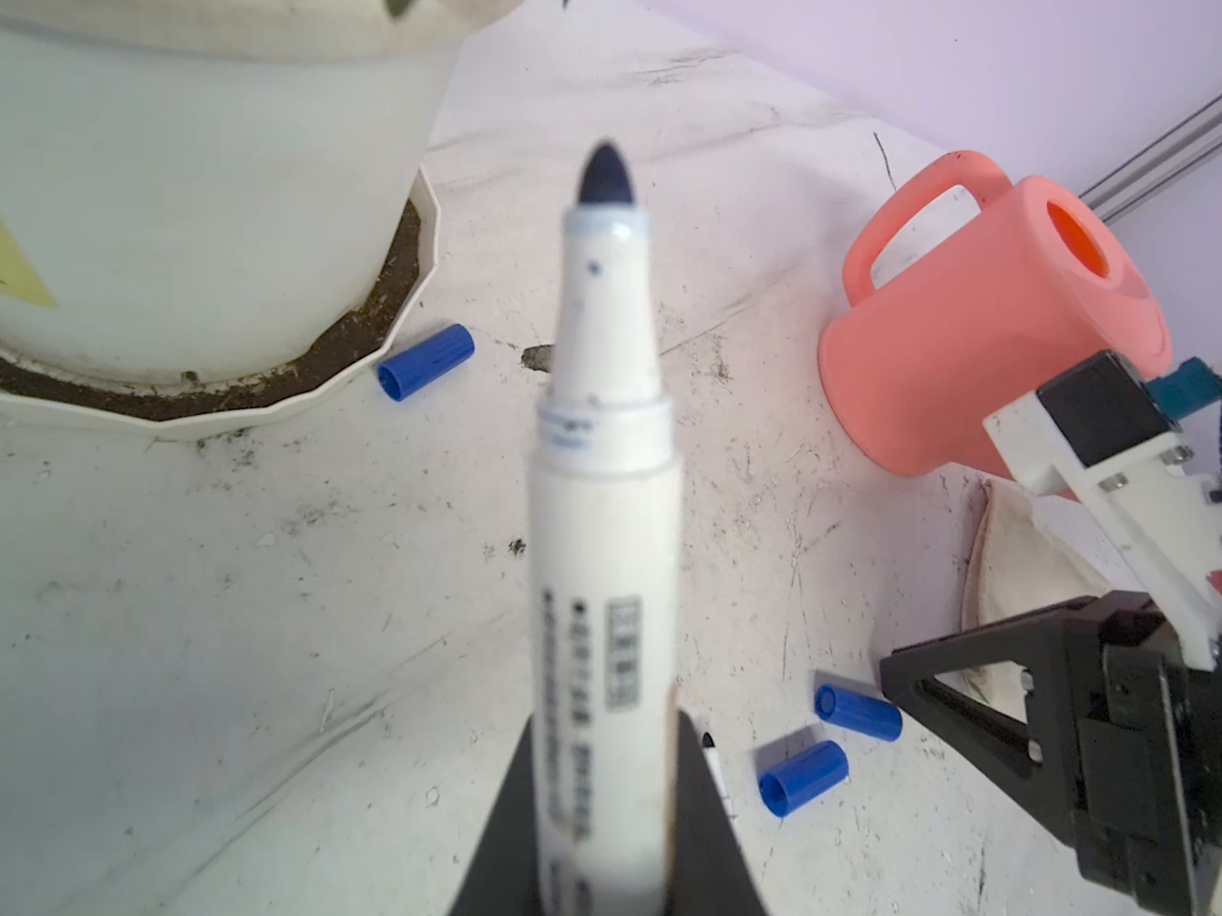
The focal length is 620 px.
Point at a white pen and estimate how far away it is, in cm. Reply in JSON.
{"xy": [589, 705], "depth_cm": 5.2}
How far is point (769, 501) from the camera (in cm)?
28.0
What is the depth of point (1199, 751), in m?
0.17
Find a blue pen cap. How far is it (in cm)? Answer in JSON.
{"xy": [406, 371], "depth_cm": 21.1}
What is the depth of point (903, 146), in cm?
51.9
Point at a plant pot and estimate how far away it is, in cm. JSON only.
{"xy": [121, 120], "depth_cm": 10.0}
